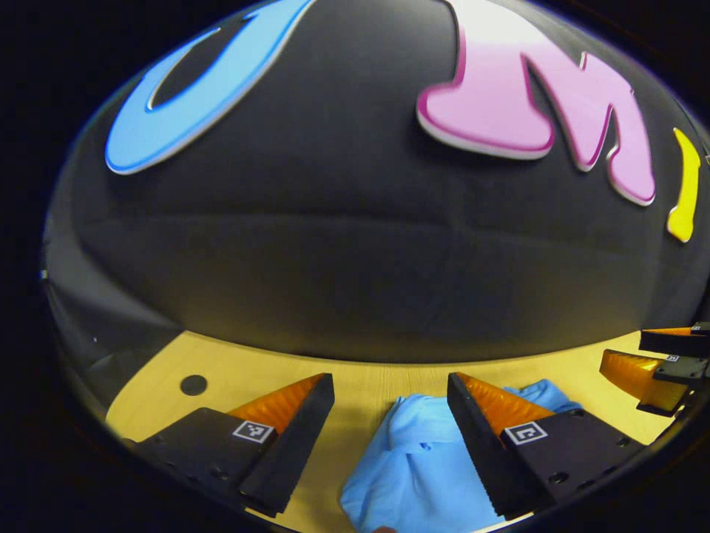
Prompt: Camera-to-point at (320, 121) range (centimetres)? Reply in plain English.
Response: 13.9 cm from the camera.

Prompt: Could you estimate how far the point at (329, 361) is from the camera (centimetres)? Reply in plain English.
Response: Somewhere near 32.9 cm.

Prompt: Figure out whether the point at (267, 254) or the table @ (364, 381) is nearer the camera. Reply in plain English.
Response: Looks like the point at (267, 254).

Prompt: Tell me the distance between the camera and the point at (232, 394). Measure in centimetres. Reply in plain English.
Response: I'd say 25.2 cm.

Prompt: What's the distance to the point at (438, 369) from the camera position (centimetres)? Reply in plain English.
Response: Estimated at 29.8 cm.

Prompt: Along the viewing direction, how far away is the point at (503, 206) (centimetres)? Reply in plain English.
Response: It's 15.4 cm away.

